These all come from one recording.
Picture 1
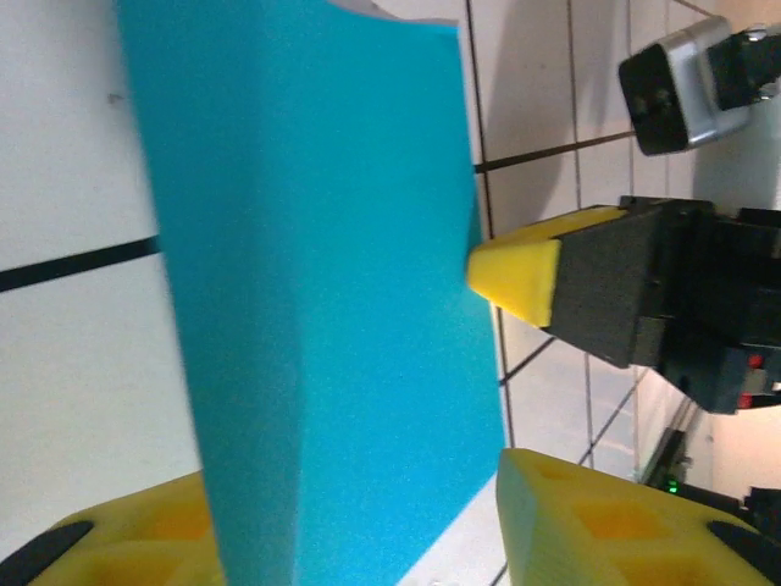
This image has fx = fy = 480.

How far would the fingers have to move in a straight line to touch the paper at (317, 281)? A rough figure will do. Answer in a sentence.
Measured at the fingertips, my distance to the paper at (317, 281) is 67 mm.

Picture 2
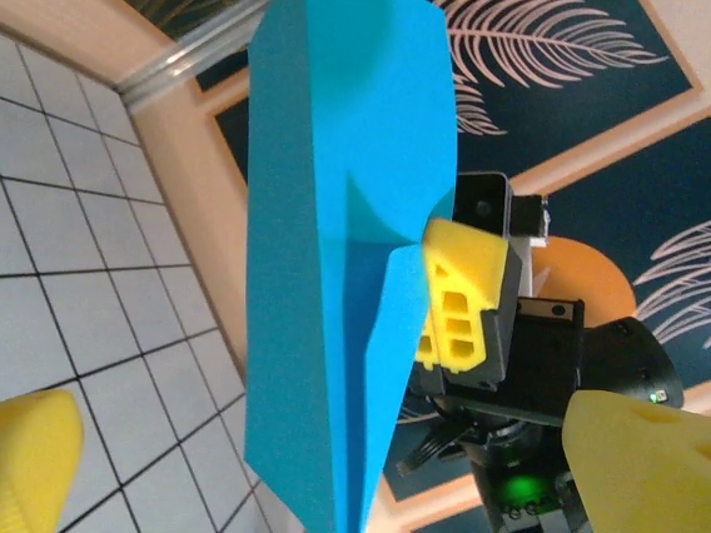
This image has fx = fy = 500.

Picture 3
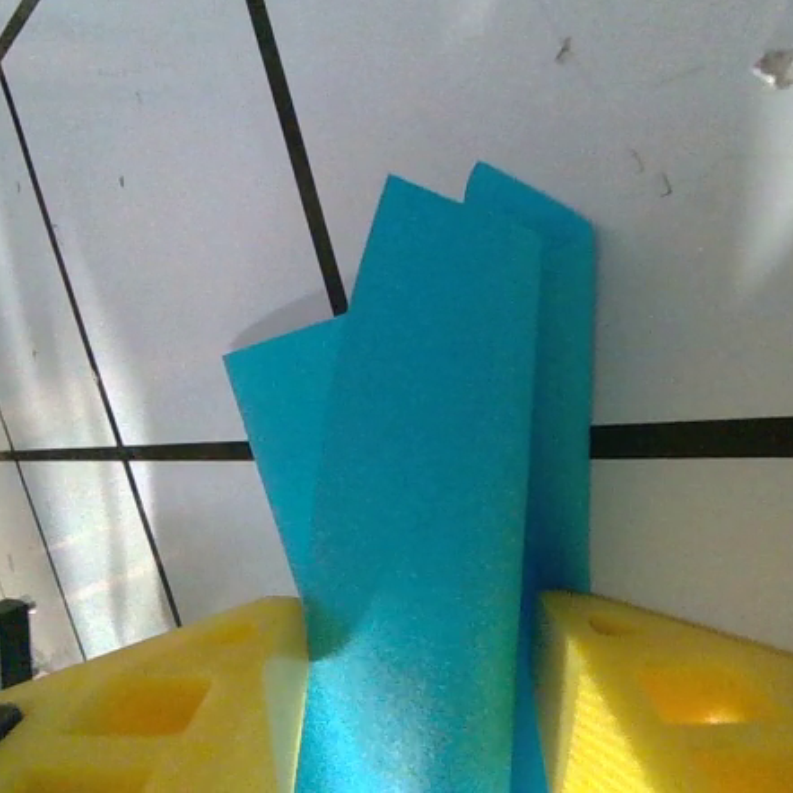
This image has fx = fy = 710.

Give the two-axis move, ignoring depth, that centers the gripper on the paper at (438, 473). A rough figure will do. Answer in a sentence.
The lateral and vertical move bringing the gripper in line with the paper at (438, 473) is 2 mm right and 26 mm up.

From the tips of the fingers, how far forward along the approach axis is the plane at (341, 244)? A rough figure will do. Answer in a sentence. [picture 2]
Ignoring sideways offset, the plane at (341, 244) is ahead of the fingertips along the gripper's pointing direction by 62 mm.

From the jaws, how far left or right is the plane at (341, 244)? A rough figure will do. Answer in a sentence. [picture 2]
Seen from the wrist camera, the plane at (341, 244) is offset from the fingertips by 6 mm right.

